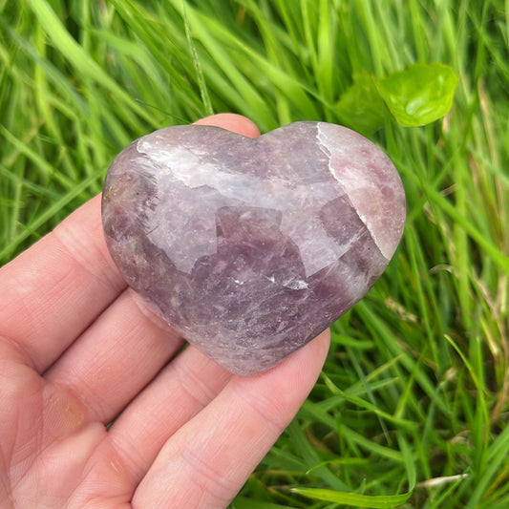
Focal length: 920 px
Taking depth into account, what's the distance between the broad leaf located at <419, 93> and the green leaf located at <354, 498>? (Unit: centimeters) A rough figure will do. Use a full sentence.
Between the broad leaf located at <419, 93> and the green leaf located at <354, 498>, the distance is 14 centimetres.
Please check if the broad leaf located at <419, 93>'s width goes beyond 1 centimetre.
yep
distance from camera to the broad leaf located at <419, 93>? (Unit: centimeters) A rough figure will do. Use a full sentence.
The estimated depth of the broad leaf located at <419, 93> from the camera is 32 centimetres.
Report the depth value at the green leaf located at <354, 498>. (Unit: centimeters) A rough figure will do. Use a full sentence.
The picture puts the green leaf located at <354, 498> at a depth of 31 centimetres.
